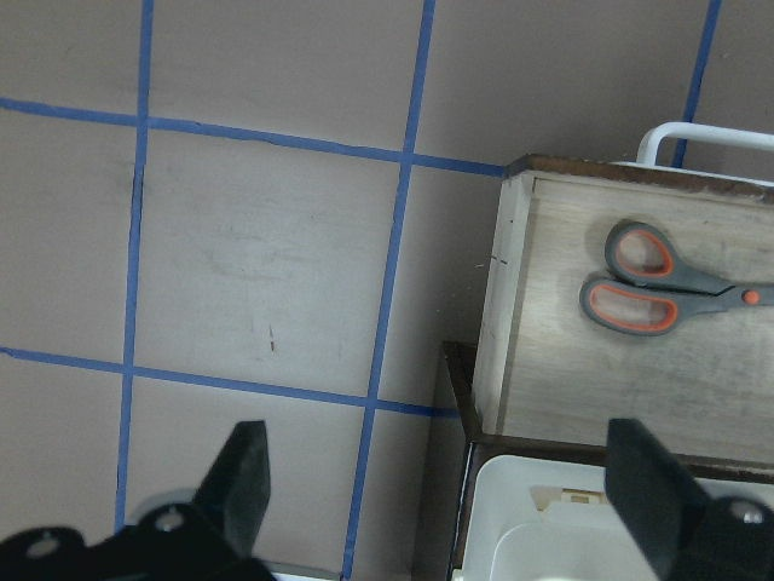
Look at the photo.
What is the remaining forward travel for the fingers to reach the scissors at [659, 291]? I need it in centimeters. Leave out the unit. 24.3
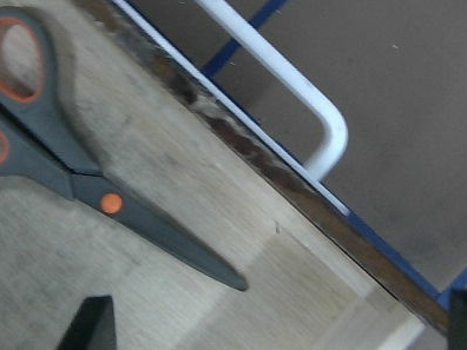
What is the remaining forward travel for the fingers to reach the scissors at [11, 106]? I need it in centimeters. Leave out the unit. 10.1
